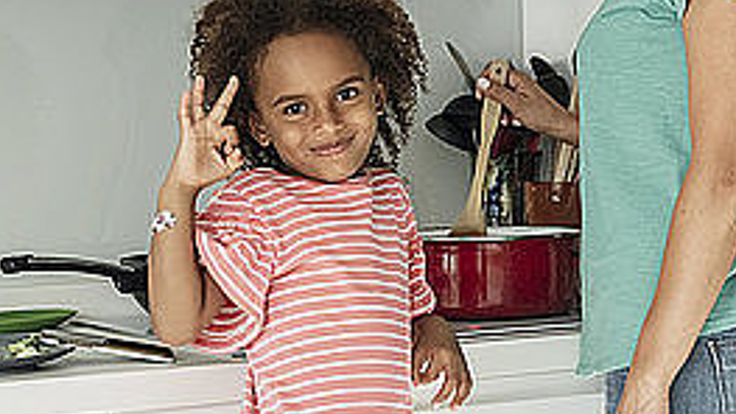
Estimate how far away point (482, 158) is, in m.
2.479
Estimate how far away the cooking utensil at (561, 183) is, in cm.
263.9
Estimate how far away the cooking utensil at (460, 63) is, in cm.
275.0
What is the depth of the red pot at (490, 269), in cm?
234.4
